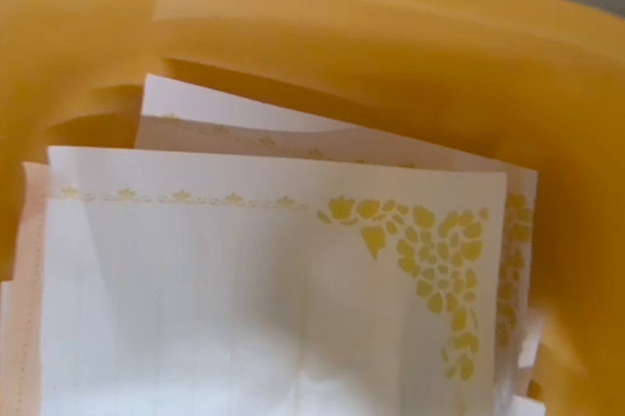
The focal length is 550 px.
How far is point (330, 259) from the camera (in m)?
0.115
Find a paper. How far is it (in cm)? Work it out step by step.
Position in the image: (269, 319)
Endpoints: (41, 389), (493, 409)
Span in the image = sqrt((493 - 41)^2 + (409 - 389)^2) = 452 px
Real span ≈ 9.7 cm
Distance = focal length * real span / span in the image = 550 * 9.7 / 452 = 11.8 cm
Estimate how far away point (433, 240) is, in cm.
11.5
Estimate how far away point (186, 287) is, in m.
0.115
